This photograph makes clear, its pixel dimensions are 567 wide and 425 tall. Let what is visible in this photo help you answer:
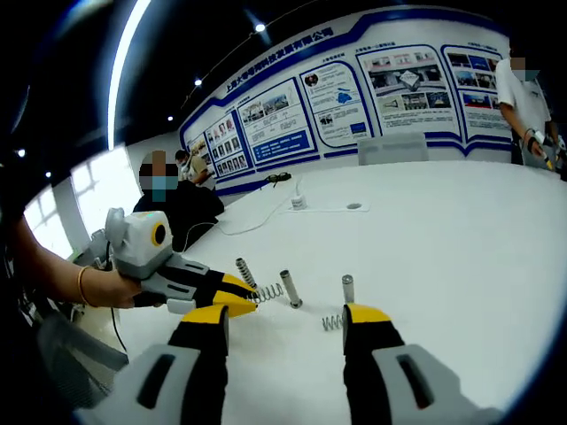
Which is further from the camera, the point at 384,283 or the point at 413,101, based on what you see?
the point at 413,101

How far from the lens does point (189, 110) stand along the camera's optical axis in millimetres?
3330

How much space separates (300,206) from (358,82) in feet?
6.296

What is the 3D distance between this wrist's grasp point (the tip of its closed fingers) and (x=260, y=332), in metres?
0.118

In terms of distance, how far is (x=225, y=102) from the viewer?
8.831 feet

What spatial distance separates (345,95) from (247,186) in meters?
2.337

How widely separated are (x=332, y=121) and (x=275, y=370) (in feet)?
7.619

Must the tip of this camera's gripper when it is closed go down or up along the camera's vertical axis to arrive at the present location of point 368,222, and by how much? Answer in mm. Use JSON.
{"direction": "up", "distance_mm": 54}

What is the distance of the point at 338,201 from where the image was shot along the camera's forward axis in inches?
21.75

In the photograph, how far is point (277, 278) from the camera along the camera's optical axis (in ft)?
0.986

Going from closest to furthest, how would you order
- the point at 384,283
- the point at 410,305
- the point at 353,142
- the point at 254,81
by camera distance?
1. the point at 410,305
2. the point at 384,283
3. the point at 353,142
4. the point at 254,81

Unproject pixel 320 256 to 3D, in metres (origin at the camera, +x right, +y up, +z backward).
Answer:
(0.060, -0.066, -0.323)

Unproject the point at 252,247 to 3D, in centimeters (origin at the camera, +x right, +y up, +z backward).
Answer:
(-8.2, -6.7, -43.4)

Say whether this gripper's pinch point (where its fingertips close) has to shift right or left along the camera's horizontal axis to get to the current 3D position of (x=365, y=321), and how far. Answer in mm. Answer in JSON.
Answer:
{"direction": "right", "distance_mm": 32}

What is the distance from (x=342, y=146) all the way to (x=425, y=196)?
1.879 metres

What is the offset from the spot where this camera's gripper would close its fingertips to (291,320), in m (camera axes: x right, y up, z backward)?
(0.001, -0.066, -0.086)

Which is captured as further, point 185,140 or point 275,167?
point 185,140

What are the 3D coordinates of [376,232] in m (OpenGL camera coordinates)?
(0.176, -0.026, -0.334)

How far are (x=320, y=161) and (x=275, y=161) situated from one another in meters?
0.755

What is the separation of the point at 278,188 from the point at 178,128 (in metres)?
4.644

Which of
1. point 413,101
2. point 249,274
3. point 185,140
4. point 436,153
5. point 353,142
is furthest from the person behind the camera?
point 185,140

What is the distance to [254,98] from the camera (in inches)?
93.25

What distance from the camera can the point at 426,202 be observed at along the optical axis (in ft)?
1.215

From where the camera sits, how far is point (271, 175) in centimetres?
118.0

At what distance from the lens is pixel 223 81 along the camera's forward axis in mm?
2479

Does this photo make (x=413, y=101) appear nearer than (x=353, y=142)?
Yes

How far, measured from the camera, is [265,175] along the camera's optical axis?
3010 millimetres
